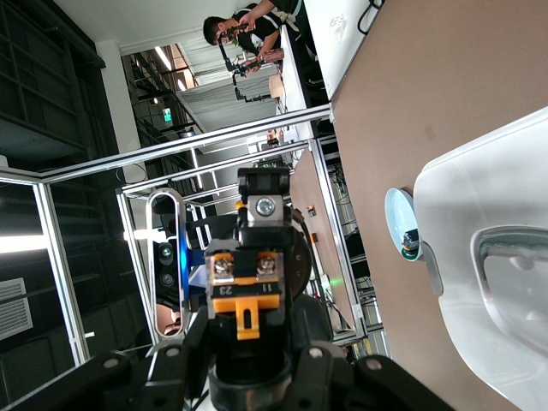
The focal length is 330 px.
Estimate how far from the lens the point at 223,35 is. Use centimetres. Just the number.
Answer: 268
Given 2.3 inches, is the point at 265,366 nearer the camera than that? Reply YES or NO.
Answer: NO
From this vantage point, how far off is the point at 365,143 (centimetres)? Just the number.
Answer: 101
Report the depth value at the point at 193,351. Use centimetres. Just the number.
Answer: 12
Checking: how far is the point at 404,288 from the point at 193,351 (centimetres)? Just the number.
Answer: 96
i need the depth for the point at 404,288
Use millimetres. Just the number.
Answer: 969
